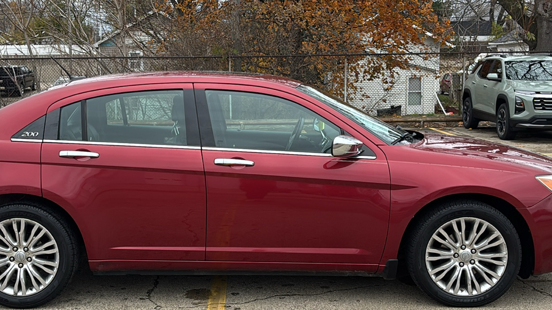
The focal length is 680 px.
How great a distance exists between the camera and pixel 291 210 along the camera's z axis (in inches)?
175

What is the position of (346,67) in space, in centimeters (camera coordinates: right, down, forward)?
(181, -225, 1774)

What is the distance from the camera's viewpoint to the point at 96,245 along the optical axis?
14.6ft

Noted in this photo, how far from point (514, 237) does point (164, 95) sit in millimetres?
2492

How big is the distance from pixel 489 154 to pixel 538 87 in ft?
32.5

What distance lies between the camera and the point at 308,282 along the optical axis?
17.0 ft

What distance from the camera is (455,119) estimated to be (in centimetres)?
1816

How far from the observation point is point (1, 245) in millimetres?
4427

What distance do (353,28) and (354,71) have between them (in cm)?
114

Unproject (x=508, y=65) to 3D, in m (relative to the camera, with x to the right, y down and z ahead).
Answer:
(4.93, -1.90, 14.88)

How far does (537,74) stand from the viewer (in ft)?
47.8

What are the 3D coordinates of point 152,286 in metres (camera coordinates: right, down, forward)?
(-0.92, 0.99, 5.03)

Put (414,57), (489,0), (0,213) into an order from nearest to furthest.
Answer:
1. (0,213)
2. (414,57)
3. (489,0)

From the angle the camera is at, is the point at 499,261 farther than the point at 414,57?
No

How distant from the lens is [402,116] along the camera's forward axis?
18825mm

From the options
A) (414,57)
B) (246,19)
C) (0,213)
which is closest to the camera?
(0,213)

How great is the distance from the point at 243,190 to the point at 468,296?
5.47 ft

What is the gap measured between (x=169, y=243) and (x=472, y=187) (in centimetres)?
201

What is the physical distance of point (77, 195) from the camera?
14.3ft

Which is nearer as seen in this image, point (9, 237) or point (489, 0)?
point (9, 237)

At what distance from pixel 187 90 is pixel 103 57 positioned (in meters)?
13.3

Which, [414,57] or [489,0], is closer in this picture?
[414,57]

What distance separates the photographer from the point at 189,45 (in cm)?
1706
